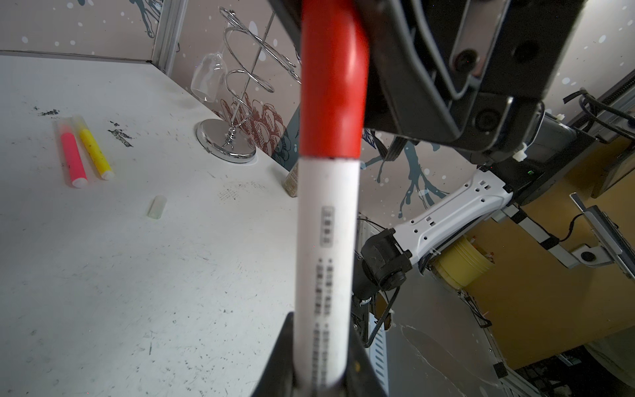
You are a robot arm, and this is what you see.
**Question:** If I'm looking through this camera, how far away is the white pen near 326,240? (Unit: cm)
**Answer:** 5

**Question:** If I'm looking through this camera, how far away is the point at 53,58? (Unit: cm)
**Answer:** 45

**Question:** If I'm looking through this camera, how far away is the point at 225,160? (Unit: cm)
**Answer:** 54

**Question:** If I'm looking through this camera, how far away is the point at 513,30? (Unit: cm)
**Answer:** 8

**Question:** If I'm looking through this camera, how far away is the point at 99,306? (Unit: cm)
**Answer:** 24

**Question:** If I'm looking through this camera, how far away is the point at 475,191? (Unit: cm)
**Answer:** 38

